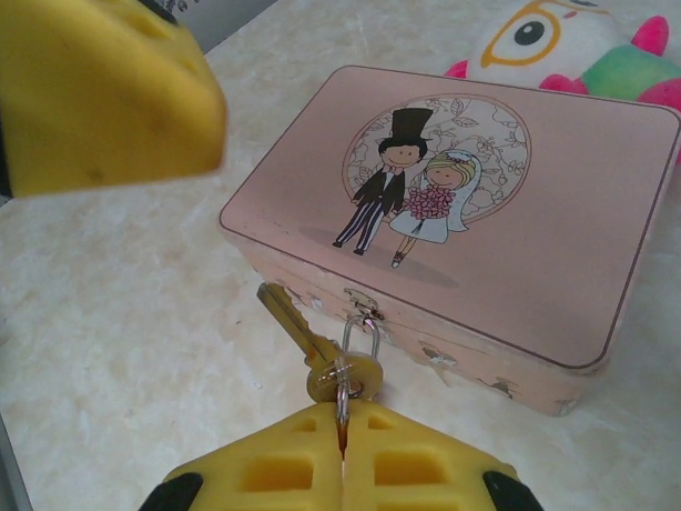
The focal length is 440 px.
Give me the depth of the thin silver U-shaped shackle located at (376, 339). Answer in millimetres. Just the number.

290

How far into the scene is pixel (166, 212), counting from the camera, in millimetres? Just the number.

446

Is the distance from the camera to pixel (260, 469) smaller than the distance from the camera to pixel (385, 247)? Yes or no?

yes

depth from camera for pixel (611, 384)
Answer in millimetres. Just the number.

259

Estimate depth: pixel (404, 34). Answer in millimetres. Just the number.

509

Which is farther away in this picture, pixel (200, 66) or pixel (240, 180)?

pixel (240, 180)

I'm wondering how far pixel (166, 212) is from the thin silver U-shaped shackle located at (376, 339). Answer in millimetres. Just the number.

274

